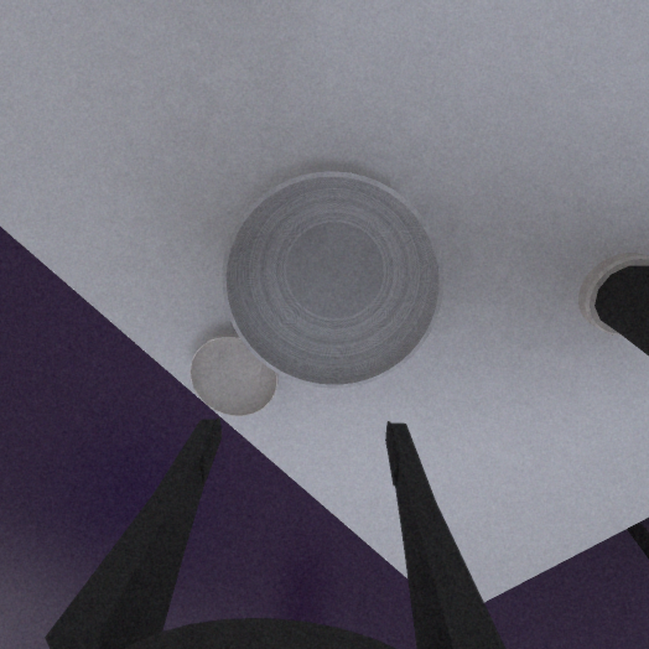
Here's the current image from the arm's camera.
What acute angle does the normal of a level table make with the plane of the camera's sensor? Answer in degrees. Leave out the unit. 70
